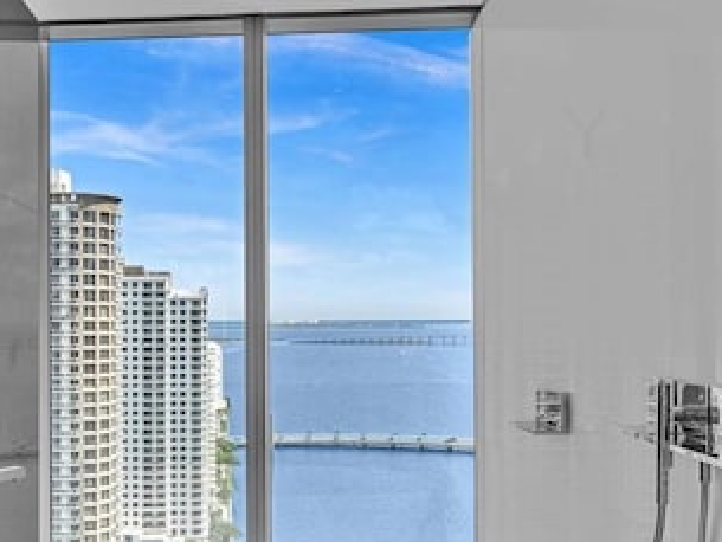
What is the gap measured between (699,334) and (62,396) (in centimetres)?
281

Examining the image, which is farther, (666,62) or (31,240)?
(31,240)

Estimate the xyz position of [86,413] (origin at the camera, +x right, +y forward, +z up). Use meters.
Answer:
(-1.09, 4.24, -0.56)

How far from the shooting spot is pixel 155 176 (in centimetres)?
430

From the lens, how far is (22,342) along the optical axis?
12.2 ft

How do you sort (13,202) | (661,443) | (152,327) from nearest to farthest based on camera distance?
(661,443)
(13,202)
(152,327)

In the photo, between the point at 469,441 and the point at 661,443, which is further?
the point at 469,441

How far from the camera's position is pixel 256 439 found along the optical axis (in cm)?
421

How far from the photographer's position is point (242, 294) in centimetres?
427

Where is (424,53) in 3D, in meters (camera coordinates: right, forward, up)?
(0.24, 4.33, 0.84)

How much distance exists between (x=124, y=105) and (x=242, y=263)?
2.58ft

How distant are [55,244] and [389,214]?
4.36 feet

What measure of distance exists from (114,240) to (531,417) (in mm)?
1860

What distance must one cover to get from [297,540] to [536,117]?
1.91 meters

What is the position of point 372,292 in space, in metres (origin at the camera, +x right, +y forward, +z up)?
(0.04, 4.31, -0.09)

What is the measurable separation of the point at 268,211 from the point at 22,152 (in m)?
1.00

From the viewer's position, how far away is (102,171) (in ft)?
14.1

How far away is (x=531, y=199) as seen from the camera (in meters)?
3.42

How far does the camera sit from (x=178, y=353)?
4263mm

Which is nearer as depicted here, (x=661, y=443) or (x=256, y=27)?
(x=661, y=443)

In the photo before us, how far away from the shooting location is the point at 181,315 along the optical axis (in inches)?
169

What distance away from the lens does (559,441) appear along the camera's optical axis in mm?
3042

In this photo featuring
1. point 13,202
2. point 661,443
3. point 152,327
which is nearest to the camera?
point 661,443
